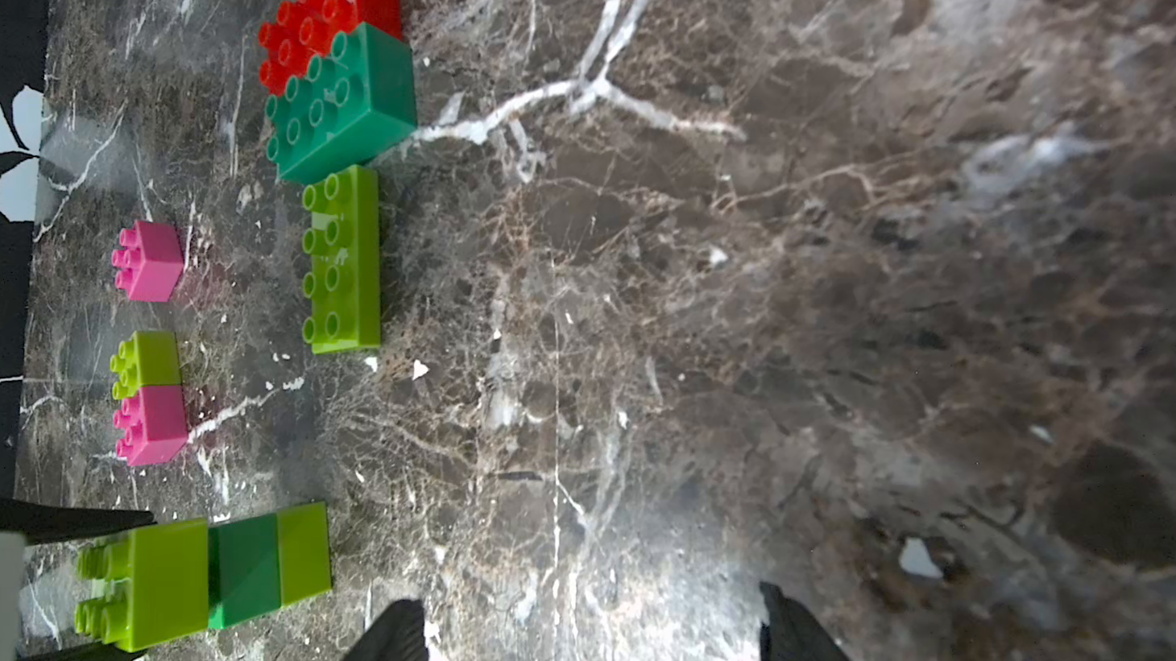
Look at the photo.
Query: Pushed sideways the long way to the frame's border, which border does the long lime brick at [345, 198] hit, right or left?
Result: right
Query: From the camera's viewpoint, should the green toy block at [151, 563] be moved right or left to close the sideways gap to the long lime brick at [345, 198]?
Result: right
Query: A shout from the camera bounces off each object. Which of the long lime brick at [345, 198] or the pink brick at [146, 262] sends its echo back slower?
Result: the pink brick
